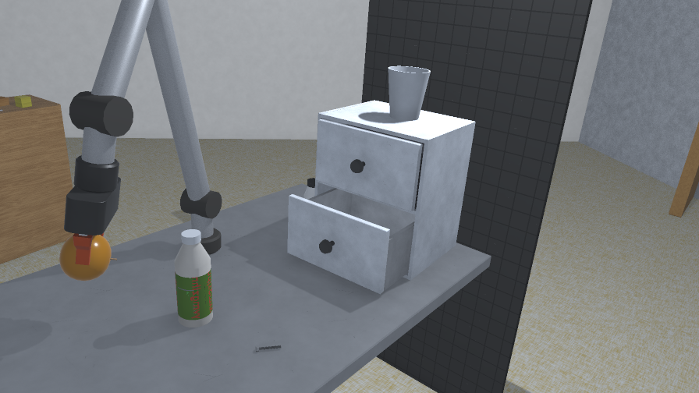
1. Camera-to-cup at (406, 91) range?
1033 mm
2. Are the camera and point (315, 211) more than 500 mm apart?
yes
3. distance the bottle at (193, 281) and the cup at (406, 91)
543 mm
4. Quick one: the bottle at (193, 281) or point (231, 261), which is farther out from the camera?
point (231, 261)
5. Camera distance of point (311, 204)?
1019 mm
